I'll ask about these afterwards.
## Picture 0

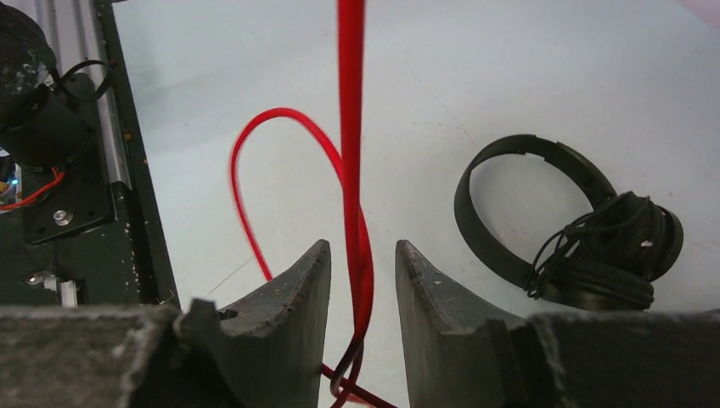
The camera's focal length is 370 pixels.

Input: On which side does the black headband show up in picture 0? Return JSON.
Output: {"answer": "right"}
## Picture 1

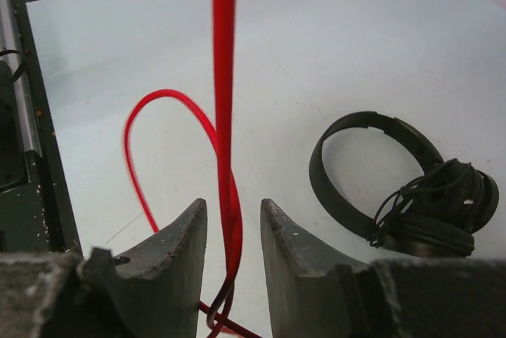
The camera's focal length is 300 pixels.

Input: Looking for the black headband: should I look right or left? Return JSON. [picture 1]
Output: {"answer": "right"}
